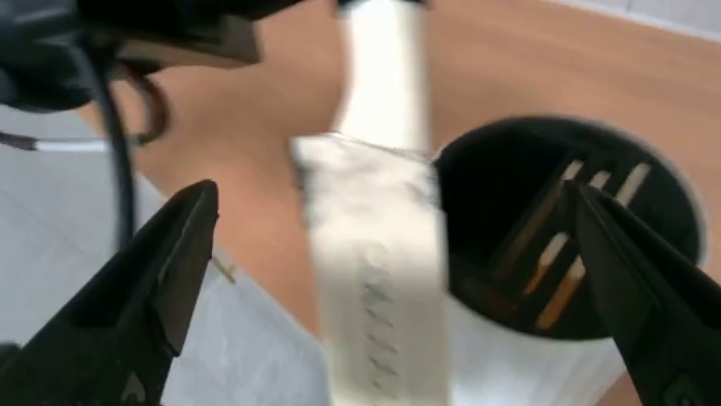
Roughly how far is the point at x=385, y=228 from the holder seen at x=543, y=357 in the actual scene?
0.136 m
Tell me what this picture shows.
A blurry close-up between two black gripper fingers shows a long pale object with dark zigzag marks beside a round, dark-mouthed container, with dark equipment and cables at the upper left.
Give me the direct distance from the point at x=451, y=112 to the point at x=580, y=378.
0.438 m
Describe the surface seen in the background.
It is a plain orange-brown surface, with a grey area beside it at the lower left.
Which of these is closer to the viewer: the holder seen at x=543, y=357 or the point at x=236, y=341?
The holder seen at x=543, y=357
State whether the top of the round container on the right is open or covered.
open
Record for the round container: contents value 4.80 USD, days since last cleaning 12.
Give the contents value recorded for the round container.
4.80 USD
